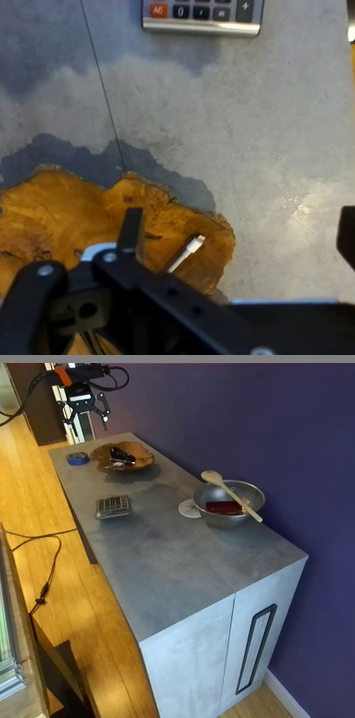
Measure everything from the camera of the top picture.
### Can you tell me whether the bowl at (47, 217) or the spot at (176, 300) is closer to the camera?
Pretty sure it's the spot at (176, 300).

### what is distance of the spot at (279, 45) to the camera
(Unit: centimeters)
Around 32.5 cm.

### Distance of the spot at (234, 79) from the lens? (Unit: centimeters)
The camera is 33.4 cm from the spot at (234, 79).

### How much distance separates the camera from the spot at (289, 206)? (Unit: centimeters)
Roughly 35.7 cm.

### Checking: how far is the spot at (231, 55) from my camera right now? (Unit: centimeters)
Close to 32.9 cm.

